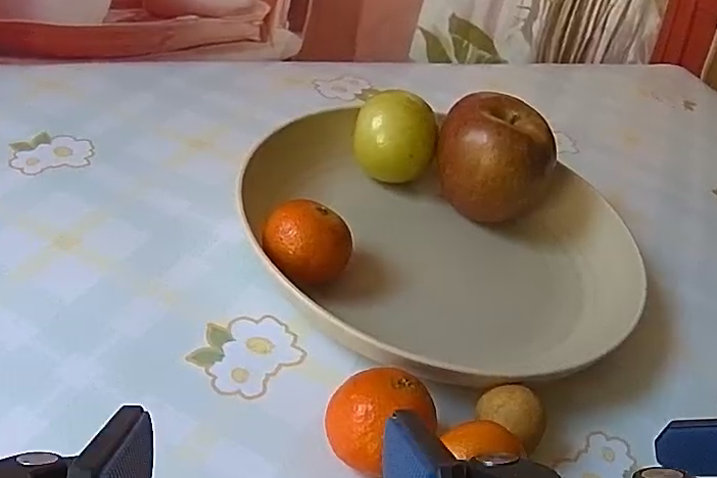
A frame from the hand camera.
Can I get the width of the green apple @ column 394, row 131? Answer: The width across the green apple @ column 394, row 131 works out to 4.2 centimeters.
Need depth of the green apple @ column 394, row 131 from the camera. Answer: The green apple @ column 394, row 131 is at a depth of 37.3 centimeters.
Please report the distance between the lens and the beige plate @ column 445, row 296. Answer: The camera sees the beige plate @ column 445, row 296 at a depth of 33.5 centimeters.
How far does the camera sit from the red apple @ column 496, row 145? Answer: The depth of the red apple @ column 496, row 145 is 34.8 centimeters.
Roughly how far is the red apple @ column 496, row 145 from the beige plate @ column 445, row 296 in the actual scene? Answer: The segment joining the red apple @ column 496, row 145 and the beige plate @ column 445, row 296 has a length of 7.6 centimeters.
